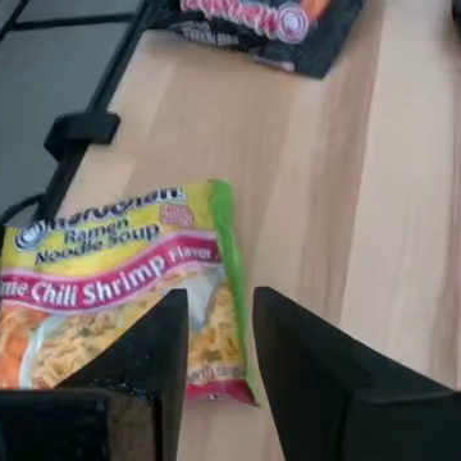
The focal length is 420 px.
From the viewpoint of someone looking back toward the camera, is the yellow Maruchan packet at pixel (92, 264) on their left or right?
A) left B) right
B
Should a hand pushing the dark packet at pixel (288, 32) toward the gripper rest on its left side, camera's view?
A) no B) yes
A
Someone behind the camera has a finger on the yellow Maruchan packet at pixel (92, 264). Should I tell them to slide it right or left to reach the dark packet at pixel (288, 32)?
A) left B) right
B
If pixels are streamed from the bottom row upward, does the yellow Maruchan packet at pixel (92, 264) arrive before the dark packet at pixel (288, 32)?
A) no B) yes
B
